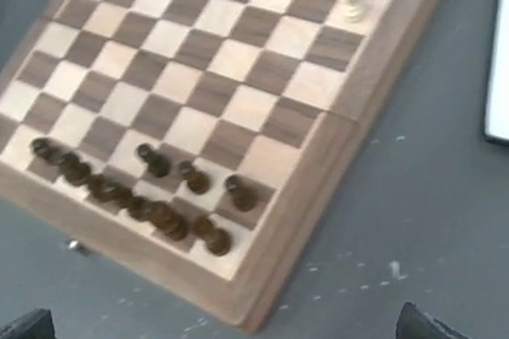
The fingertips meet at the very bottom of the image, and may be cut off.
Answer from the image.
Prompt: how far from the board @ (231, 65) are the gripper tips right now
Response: ~27.9 cm.

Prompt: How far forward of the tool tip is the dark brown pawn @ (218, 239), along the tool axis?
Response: ~14.0 cm.

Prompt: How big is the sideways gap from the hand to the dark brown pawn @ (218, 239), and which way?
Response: 1.0 cm to the left.

